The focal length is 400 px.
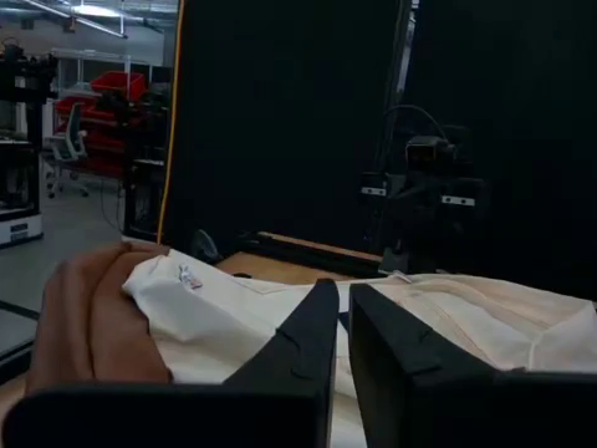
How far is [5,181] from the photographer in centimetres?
341.7

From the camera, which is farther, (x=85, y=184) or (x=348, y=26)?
(x=85, y=184)

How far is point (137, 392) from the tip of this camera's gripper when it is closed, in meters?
0.080

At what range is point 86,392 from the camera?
3.4 centimetres

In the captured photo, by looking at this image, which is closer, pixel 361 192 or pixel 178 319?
pixel 178 319

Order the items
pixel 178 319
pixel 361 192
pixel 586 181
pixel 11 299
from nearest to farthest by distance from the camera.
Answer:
pixel 178 319
pixel 361 192
pixel 586 181
pixel 11 299

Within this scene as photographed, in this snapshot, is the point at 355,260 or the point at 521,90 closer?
the point at 355,260

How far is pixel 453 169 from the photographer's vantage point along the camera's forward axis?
635mm

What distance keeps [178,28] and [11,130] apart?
105.35 inches

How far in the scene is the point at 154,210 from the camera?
324.5 cm

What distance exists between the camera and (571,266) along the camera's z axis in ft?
4.035

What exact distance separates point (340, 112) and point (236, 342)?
120.1 cm

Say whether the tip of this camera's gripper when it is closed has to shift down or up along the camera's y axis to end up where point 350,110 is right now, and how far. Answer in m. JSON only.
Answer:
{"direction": "up", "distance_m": 0.398}

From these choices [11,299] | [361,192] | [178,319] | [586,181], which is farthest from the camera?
[11,299]

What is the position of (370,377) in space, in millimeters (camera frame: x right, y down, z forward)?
(14, 30, 78)

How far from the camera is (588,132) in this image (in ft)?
3.938

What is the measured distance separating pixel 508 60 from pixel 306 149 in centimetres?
69.5

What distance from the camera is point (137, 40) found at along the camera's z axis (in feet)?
15.815

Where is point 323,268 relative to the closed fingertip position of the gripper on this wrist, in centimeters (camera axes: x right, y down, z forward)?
(4.0, 6.7, 68.7)

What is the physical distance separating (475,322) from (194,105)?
1396 mm

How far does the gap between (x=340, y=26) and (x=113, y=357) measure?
1.336 meters

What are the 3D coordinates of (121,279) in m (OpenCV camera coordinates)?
(-0.151, 0.047, 0.341)

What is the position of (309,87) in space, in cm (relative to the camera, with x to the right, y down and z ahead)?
(3.6, -46.4, 137.8)

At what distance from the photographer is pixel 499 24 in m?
1.261

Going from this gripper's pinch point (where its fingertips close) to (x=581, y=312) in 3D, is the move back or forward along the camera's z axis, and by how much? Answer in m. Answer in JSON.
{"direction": "forward", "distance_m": 0.215}

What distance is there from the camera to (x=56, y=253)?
333.1cm

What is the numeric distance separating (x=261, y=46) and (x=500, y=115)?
83.2cm
